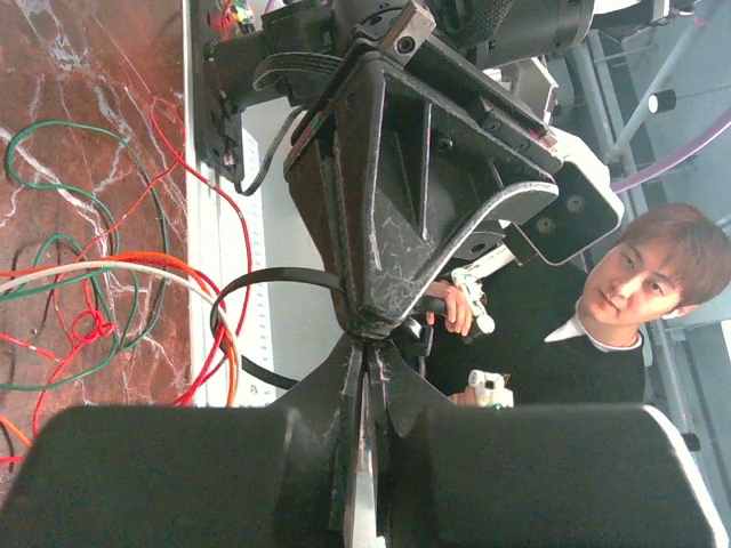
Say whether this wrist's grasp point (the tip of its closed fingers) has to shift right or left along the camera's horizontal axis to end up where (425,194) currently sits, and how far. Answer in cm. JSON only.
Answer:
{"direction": "right", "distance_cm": 2.4}

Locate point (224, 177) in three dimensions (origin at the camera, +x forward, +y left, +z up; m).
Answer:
(0.429, 0.137, 0.095)

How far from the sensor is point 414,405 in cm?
8.1

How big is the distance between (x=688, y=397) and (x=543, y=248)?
3.896 m

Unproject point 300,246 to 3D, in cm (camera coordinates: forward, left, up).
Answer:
(59.5, 8.8, 4.0)

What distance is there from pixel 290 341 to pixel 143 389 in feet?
0.771

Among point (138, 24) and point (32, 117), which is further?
point (138, 24)

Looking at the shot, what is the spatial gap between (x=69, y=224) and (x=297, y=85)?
0.218m

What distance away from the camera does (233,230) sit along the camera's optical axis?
0.430 meters

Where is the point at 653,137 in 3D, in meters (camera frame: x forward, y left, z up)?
(3.761, -2.438, 1.176)

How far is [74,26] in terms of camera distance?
0.278 m

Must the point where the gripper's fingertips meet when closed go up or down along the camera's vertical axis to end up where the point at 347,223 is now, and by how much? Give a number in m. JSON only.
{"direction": "up", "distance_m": 0.032}

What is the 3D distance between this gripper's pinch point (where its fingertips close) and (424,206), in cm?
4.8

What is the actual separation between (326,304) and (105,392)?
1.340ft

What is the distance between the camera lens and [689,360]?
329.5cm

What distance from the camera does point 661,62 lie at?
3.581 meters

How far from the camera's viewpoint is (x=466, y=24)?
0.210 metres

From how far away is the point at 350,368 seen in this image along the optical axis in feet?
0.337

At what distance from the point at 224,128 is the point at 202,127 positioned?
0.028 meters

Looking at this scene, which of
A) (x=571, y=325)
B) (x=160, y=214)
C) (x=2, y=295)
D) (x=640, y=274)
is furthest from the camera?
(x=571, y=325)

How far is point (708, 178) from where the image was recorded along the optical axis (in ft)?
10.776

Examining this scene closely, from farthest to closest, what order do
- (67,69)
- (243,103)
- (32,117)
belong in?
1. (243,103)
2. (67,69)
3. (32,117)

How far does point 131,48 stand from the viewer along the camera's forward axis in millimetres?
329

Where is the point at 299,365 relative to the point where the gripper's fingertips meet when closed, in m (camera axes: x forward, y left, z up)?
(0.374, 0.073, -0.088)

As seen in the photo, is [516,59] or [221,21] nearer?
[516,59]

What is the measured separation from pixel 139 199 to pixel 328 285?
24.2 centimetres

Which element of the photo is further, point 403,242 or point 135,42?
point 135,42
